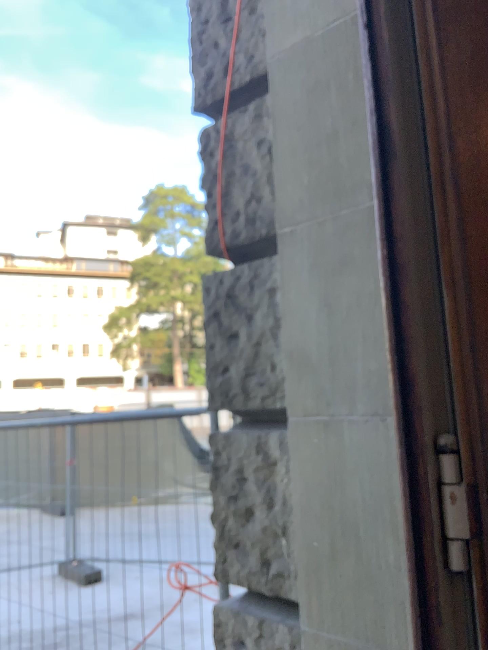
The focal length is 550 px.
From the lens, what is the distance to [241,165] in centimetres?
174

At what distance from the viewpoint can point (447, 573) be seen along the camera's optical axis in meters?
0.96

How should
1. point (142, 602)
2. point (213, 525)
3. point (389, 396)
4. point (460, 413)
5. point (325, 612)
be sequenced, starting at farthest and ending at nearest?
point (142, 602) > point (213, 525) > point (325, 612) > point (389, 396) > point (460, 413)

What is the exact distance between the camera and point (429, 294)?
106 centimetres

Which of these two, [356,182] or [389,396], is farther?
[356,182]

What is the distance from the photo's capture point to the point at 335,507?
1.32 m

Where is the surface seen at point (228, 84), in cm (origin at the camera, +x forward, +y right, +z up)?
(181, -5, 77)

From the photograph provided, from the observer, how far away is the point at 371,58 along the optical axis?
3.68 ft

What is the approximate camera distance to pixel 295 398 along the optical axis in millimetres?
1432

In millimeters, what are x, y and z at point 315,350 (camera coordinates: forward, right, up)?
(1393, 182, -82)

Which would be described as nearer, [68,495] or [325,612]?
[325,612]

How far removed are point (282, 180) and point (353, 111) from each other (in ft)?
0.85

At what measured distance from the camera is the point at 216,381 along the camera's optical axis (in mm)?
1733

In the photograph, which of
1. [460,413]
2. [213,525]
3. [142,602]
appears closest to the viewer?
[460,413]

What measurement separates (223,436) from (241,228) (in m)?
0.65

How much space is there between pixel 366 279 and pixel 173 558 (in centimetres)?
146

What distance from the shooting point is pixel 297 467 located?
56.9 inches

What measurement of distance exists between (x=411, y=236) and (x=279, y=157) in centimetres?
60

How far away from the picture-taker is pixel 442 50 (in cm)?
106

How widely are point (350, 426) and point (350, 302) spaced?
298 millimetres

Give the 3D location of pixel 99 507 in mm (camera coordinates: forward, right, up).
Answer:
(2439, -636, -840)

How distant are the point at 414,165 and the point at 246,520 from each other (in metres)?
1.08

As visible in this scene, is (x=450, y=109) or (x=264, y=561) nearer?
(x=450, y=109)
